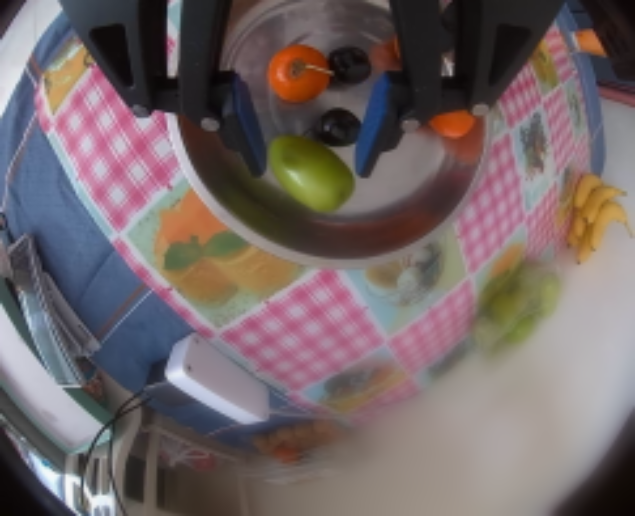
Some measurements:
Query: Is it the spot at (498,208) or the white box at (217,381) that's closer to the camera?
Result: the white box at (217,381)
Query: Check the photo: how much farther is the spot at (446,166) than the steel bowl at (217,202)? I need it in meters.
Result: 0.046 m
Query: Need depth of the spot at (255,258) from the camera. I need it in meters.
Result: 0.180 m
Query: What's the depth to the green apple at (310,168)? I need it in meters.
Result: 0.118 m
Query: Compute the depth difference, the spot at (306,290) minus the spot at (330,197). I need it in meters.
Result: 0.076 m
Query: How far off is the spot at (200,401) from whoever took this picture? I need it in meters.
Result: 0.169 m
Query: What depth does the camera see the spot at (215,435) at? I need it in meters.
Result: 0.273 m
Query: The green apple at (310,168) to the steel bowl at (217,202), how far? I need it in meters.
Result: 0.055 m
